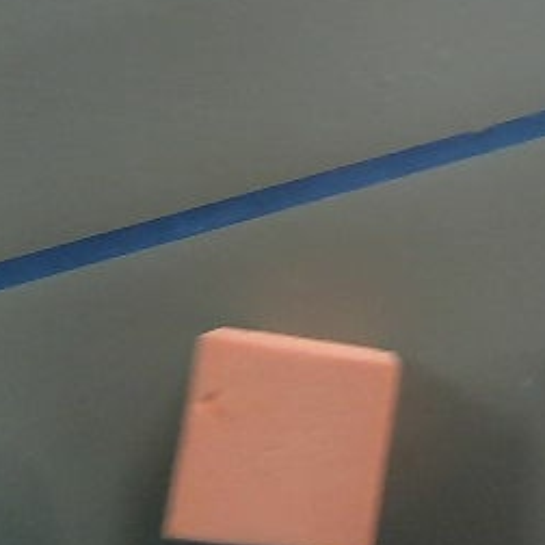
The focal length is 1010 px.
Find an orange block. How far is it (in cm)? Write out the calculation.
Pixel: (288, 416)
Endpoints: (182, 429), (385, 460)
Span in pixels = sqrt((385 - 182)^2 + (460 - 429)^2) = 205 px
Physical span: about 6.3 cm
Distance from the camera = focal length * physical span / span in pixels = 1010 * 6.3 / 205 = 31.0 cm
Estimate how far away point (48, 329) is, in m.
0.364
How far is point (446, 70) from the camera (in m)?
0.384
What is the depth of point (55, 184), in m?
0.369
